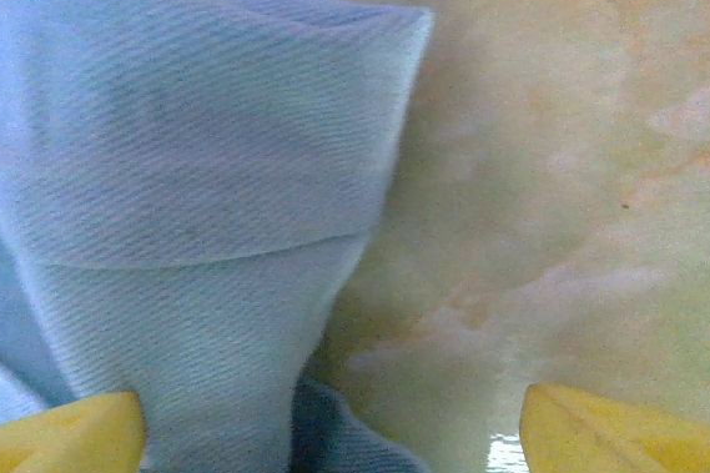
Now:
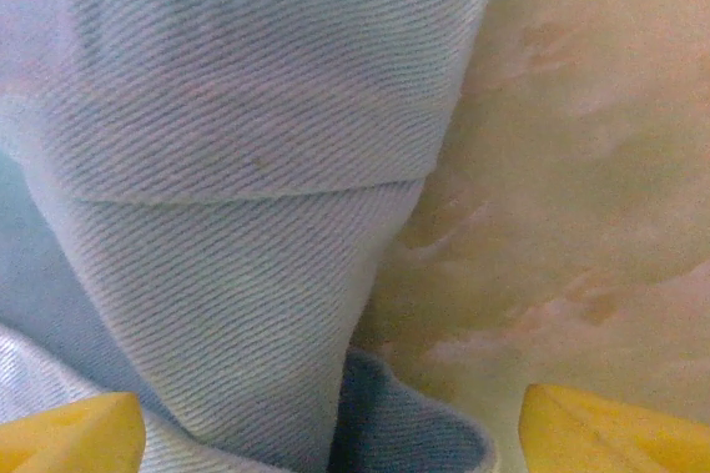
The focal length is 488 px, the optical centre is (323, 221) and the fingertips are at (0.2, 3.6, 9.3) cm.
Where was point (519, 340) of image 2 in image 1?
[414, 347]
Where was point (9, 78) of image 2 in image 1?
out of view
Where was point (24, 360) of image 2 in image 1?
[5, 391]
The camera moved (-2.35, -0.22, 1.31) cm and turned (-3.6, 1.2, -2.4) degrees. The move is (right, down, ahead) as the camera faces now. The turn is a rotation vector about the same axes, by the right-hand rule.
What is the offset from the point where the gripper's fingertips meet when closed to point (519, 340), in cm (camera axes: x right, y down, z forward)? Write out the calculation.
In image 1: (414, 347)
Lens distortion: small
With the camera's turn undone = (414, 347) rotated by (3.6, -1.2, 2.4) degrees = (398, 318)
Parallax in x = 398 - 519 = -121 px
Pixels from centre = 398 - 323 = 75 px
Depth = (focal length * move right - pixels from centre * move ahead) / parallax = (488 * (-2.35) - 75 * 1.31) / (-121) = (-1146.8 - 98.25) / (-121) = -1245.05 / (-121) = 10.3 cm
Right of the camera = (x - centre x) * depth / focal length = (519 - 323) * 10.3 / 488 = 4.1 cm
Down from the camera = (y - centre y) * depth / focal length = (340 - 221) * 10.3 / 488 = 2.5 cm
From the fingertips = (right, down, depth) - fingertips = (4.1, 2.5, 10.3) - (0.2, 3.6, 9.3) = (3.9, -1.1, 1.0) cm
Is that point where the fingertips would close? maybe
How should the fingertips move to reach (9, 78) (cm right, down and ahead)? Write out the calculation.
In image 1: out of view, so can't triangulate
Depth by eye ≈ 8.3 cm
Right of the camera = (x - centre x) * depth / focal length = (9 - 323) * 8.3 / 488 = -5.3 cm
Down from the camera = (y - centre y) * depth / focal length = (78 - 221) * 8.3 / 488 = -2.4 cm
From the fingertips = (right, down, depth) - fingertips = (-5.3, -2.4, 8.3) - (0.2, 3.6, 9.3) = (-5.5, -6.0, -1.0) cm
Is that point where the fingertips would close? no
